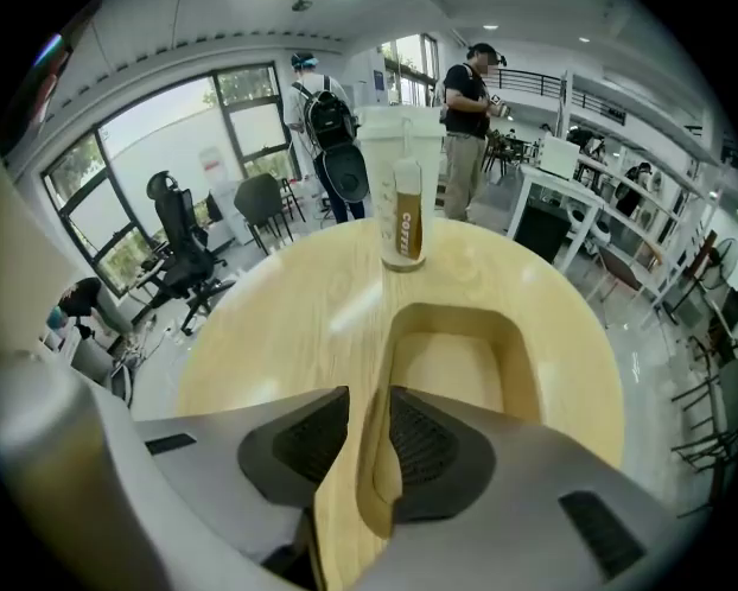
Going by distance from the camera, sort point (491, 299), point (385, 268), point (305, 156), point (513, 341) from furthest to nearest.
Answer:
point (305, 156) > point (385, 268) > point (491, 299) > point (513, 341)

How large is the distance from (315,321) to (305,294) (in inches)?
2.05

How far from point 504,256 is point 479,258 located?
0.051m

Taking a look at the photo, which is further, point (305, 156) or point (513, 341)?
point (305, 156)

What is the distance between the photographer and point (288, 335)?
0.205 meters

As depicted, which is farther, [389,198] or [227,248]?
[227,248]

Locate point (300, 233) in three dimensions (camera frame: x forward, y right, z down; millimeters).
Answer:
(2080, -852, -783)

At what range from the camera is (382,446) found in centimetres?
12.5

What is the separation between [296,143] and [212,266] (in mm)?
2551

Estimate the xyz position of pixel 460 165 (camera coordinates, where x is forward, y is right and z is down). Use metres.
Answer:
(1.182, 0.756, -1.067)

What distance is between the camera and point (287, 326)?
21.3cm

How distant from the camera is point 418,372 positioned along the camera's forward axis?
168 millimetres

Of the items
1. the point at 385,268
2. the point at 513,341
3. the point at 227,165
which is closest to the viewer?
the point at 513,341

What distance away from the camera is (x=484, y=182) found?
253.0 cm

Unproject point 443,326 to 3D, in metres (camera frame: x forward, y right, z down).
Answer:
(0.198, 0.087, 0.037)

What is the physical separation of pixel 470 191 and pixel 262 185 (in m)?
1.889

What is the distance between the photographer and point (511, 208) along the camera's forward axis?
162.2 centimetres

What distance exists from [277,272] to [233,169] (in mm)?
3076

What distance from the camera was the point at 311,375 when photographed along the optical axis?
0.169m

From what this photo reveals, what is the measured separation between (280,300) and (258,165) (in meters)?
3.287

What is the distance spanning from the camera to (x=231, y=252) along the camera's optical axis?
202.9 cm

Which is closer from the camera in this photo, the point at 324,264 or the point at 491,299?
the point at 491,299

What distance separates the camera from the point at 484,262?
25.5 centimetres
